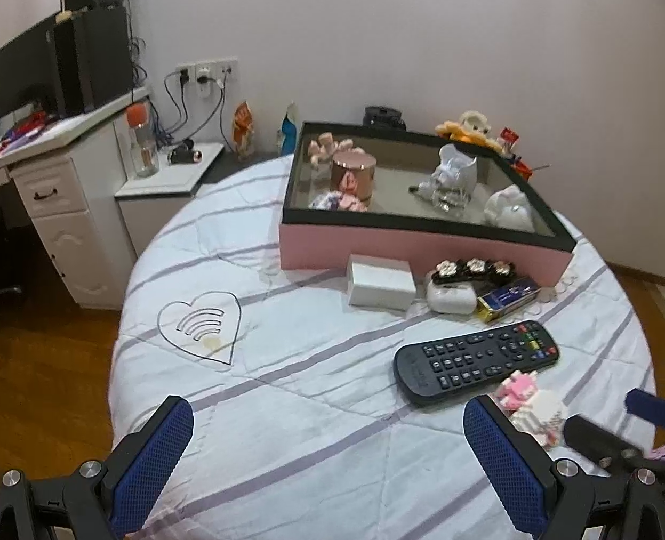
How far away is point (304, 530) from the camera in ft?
0.422

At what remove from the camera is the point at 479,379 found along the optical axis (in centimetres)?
19.4

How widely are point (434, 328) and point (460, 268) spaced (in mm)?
52

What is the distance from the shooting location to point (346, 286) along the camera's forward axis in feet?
0.865

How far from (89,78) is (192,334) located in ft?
3.414

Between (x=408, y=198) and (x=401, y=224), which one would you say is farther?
(x=408, y=198)

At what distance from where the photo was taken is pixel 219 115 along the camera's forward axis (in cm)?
112.6

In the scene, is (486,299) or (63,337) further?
(63,337)

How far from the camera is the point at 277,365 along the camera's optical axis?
20.3cm

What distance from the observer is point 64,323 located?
100.7cm

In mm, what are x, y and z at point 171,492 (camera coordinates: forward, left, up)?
(139, 93, -125)

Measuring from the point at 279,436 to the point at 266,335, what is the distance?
73 millimetres

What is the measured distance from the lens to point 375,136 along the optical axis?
0.424 m

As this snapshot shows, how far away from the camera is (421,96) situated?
1084 millimetres

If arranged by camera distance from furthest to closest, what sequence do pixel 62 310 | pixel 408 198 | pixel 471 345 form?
pixel 62 310 → pixel 408 198 → pixel 471 345

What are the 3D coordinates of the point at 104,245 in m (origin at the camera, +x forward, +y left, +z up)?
(0.888, 0.741, 0.099)

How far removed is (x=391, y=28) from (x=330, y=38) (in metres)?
0.216

